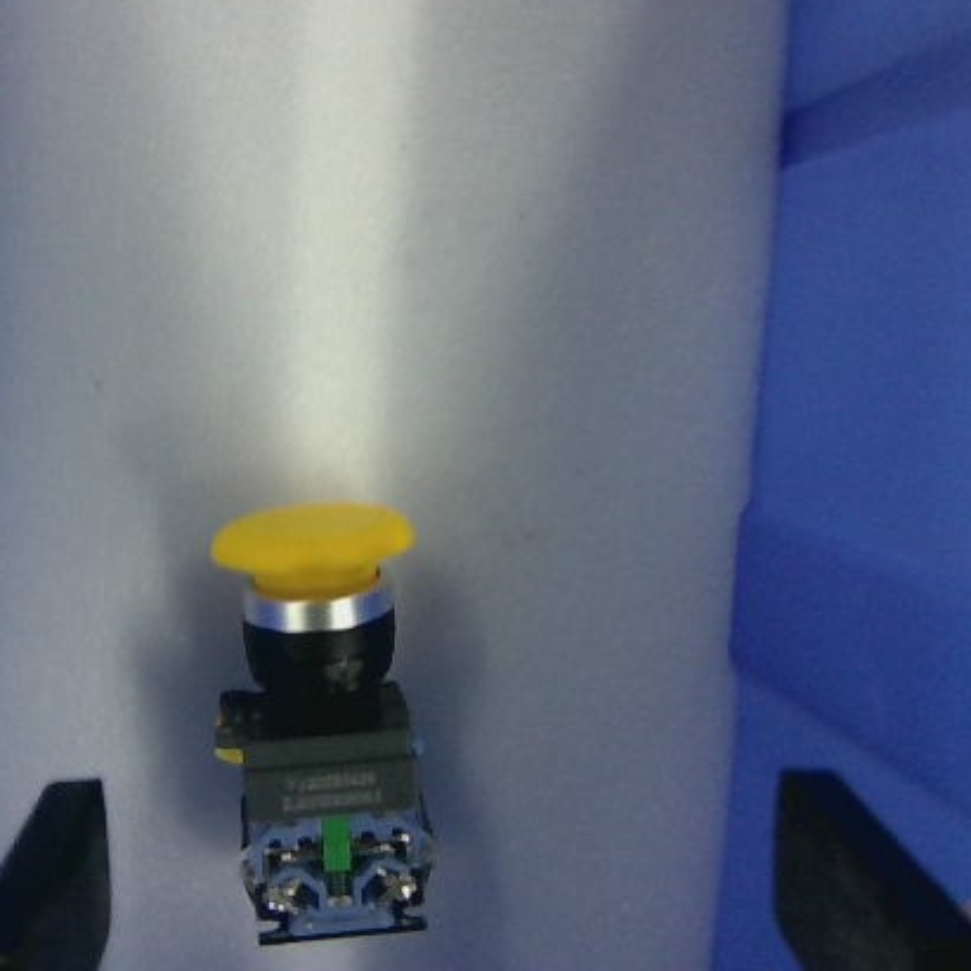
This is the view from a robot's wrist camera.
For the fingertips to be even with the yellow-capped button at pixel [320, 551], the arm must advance 2 inches.
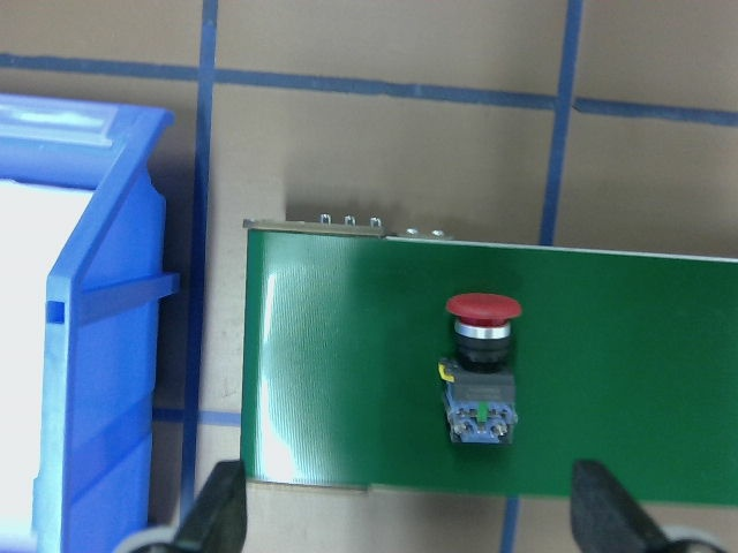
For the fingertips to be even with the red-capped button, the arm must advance 5 inches.
